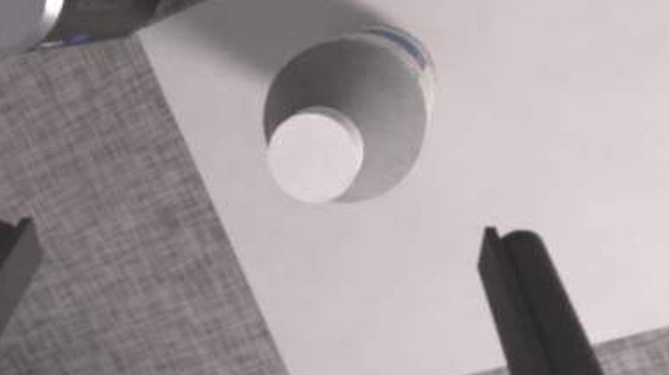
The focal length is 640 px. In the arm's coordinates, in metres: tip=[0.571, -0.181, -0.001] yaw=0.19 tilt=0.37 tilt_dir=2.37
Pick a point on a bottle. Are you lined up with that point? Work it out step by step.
Bottle: at (365, 101)
Going straight down, the gripper lands at: (327, 157)
Gap right in the image ≈ 0.008 m
Gap up in the image ≈ 0.014 m
Image right, in the arm's axes = (cos(yaw), sin(yaw)) = (cos(0.19), sin(0.19)) = (0.982, 0.189)
Image up, in the arm's axes = (-sin(yaw), cos(yaw)) = (-0.189, 0.982)
Move = gap right × image right + gap up × image up = 0.008 × (0.982, 0.189) + 0.014 × (-0.189, 0.982) = (0.005, 0.015) m
Target = tip + move = (0.571, -0.181) + (0.005, 0.015) = (0.576, -0.166) m
Distance to move = √(0.005² + 0.015²) = 0.016 m
Lined up (within 0.02 m)? 0.016 < 0.02, so yes
